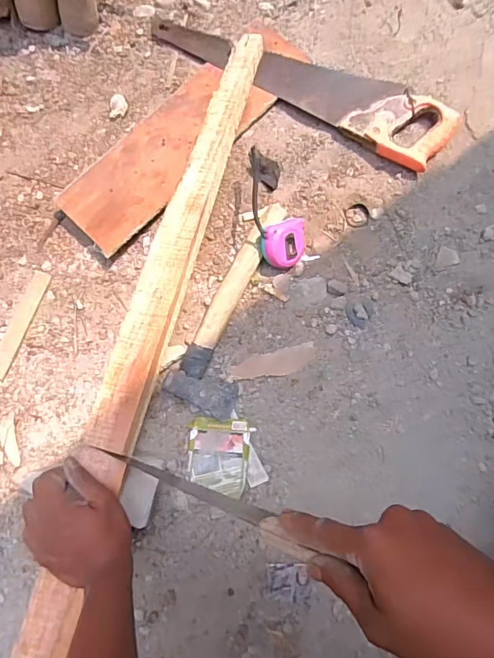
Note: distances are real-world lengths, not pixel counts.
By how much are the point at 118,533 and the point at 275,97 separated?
65.8 centimetres

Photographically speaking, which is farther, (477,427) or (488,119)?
(488,119)

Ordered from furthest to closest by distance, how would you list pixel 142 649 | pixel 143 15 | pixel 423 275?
pixel 143 15, pixel 423 275, pixel 142 649

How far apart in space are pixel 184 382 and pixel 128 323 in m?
0.117

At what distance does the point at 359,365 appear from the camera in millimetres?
627

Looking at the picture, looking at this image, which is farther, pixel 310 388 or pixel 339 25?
pixel 339 25

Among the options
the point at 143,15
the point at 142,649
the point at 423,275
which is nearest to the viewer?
the point at 142,649

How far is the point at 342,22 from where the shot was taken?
2.367 ft

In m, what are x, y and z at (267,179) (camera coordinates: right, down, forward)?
(0.031, -0.234, 0.668)

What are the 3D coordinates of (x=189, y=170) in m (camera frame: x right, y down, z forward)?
(-0.081, -0.224, 0.601)

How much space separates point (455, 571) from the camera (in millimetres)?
236

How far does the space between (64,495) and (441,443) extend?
487 mm

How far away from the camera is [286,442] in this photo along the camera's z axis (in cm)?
60.7

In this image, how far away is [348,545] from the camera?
27.1 centimetres

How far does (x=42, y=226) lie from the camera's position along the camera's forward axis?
0.666 metres

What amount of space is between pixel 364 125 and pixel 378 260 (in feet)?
0.694

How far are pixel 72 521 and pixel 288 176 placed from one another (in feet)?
1.838

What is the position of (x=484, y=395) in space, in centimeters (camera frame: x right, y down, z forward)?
(33.5, 9.5, 60.3)

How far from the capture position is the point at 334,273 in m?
0.656

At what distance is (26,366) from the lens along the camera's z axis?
630 millimetres

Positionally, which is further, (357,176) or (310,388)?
(357,176)

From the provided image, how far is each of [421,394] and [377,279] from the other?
0.598ft

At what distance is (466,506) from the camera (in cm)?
56.6
